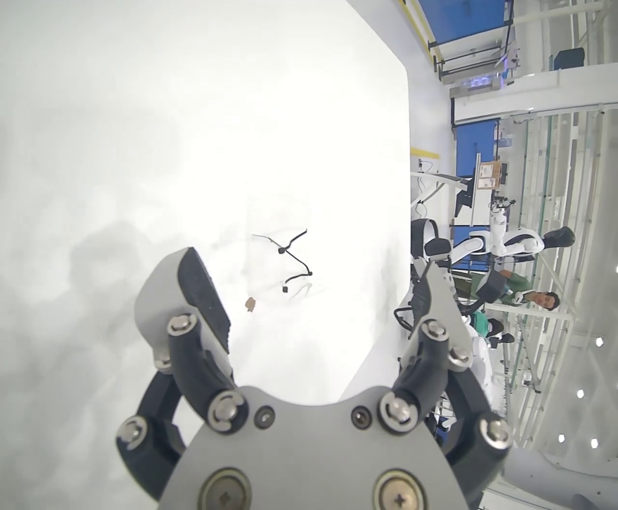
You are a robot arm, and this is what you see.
The depth of the surface at (279, 7) is 8.1 inches.
The segment joining the surface at (232, 241) and the surface at (406, 208) has a length of 21.0 inches.
Seen from the camera, the surface at (401, 54) lies at a depth of 91.7 inches.
